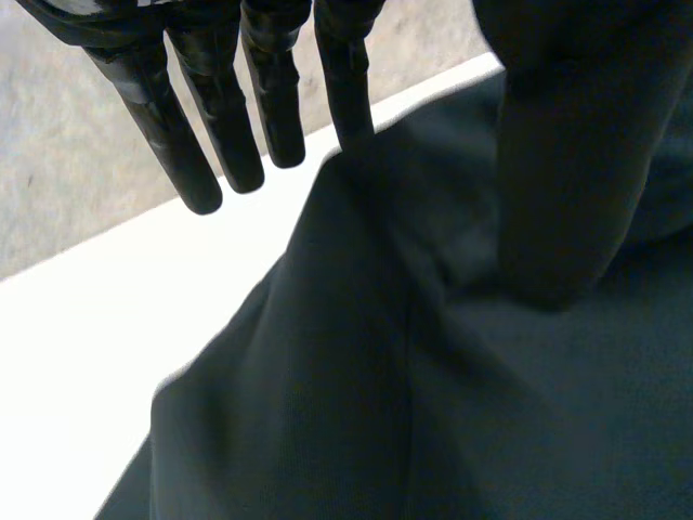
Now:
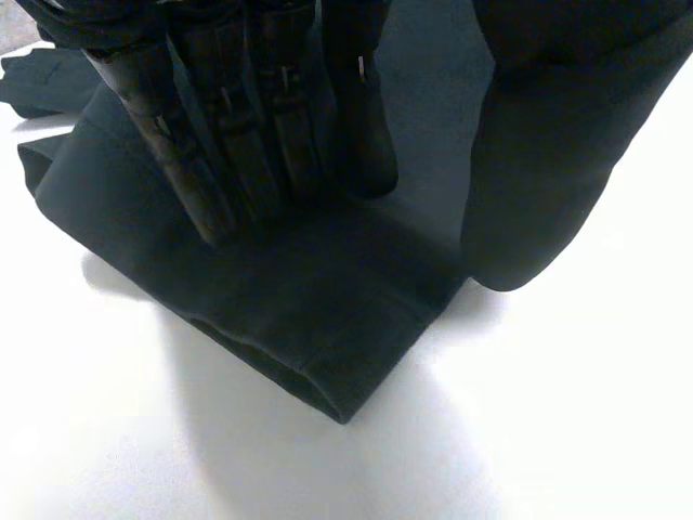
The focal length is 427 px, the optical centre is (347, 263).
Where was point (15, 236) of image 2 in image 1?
[87, 492]
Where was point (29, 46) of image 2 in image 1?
[115, 228]
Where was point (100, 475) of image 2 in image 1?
out of view
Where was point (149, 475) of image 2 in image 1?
out of view
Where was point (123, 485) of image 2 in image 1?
out of view
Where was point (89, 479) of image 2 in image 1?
out of view
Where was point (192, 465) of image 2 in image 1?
out of view
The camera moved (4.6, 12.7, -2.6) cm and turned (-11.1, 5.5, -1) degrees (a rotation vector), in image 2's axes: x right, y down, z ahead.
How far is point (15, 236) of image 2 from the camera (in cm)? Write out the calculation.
In image 1: (87, 492)
Lens distortion: small
Corrected for the turn = (87, 492) rotated by (11.1, -5.5, 1) degrees = (48, 400)
Parallax in y = 400 - 236 = 164 px
Pixels from centre = 400 - 263 = 137 px
Depth = (focal length · move down - pixels from centre · move ahead) / parallax = (427 · 12.7 - 137 · (-2.6)) / 164 = (5422.9 - (-356.2)) / 164 = 5779.1 / 164 = 35.2 cm
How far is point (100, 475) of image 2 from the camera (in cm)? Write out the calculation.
In image 1: out of view, so can't triangulate
Depth by eye ≈ 23.4 cm
